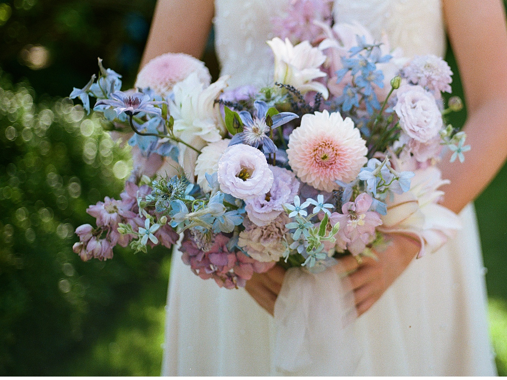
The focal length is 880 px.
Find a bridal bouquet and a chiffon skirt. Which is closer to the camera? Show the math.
Bridal bouquet: at (274, 149), depth ≈ 80.4 cm
Chiffon skirt: at (383, 332), depth ≈ 107.3 cm
Compare the depths: 80.4 < 107.3
Closer to the camera: bridal bouquet
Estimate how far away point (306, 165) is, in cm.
80.0
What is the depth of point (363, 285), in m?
0.937
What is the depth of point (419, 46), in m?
1.100
